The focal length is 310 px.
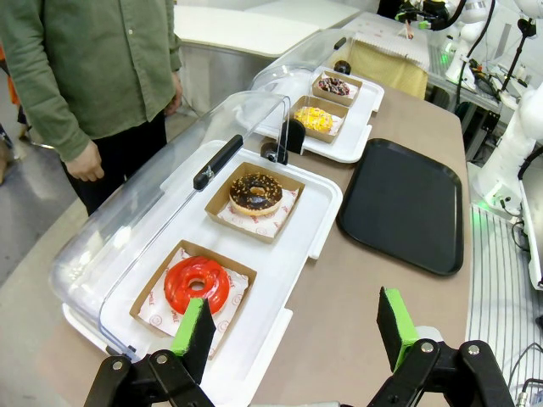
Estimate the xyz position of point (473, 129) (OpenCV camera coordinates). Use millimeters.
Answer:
(1307, -511, 1650)

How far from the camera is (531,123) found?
0.595 meters

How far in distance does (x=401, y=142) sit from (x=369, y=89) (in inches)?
10.91

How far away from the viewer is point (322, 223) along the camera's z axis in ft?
1.711

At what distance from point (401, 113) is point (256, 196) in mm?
599

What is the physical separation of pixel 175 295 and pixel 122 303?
0.316 feet

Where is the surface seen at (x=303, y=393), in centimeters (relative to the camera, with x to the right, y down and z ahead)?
(4.2, 24.4, 35.4)

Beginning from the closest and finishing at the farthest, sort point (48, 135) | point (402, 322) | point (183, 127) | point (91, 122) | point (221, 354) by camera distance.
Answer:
point (402, 322), point (221, 354), point (48, 135), point (91, 122), point (183, 127)

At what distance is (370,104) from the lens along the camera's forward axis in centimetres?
85.8

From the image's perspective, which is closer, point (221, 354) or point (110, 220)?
point (110, 220)

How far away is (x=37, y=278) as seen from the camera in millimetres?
1211

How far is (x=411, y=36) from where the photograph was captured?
1.749 m

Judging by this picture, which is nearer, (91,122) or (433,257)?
(433,257)

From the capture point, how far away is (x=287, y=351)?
39.2 centimetres

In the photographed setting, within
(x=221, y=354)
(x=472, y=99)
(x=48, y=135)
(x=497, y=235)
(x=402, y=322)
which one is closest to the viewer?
(x=402, y=322)

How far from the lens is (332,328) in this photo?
41.9 centimetres

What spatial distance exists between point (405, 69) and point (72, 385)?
1929 mm

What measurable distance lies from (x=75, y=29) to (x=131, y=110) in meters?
0.264

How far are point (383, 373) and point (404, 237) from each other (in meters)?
0.262

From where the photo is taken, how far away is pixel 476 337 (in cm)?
55.2

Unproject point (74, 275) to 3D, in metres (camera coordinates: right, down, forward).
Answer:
(-0.202, 0.069, 0.265)

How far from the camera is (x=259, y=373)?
34.6 cm

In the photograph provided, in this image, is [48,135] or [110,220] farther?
[48,135]
